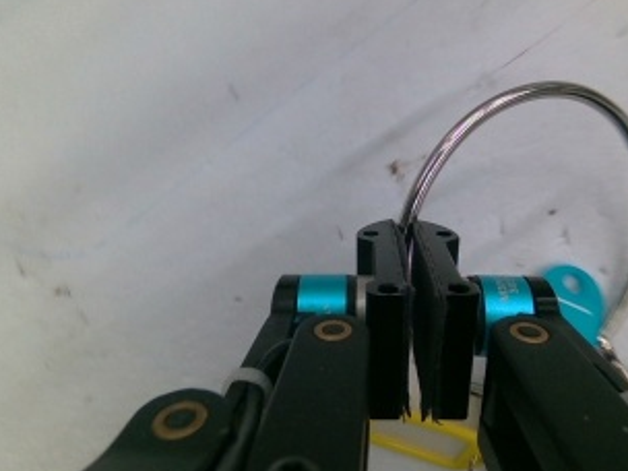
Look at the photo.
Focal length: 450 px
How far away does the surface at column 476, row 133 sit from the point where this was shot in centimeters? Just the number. 14.3
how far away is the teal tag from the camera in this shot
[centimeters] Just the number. 13.4
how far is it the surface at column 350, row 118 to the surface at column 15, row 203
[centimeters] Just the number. 11.3
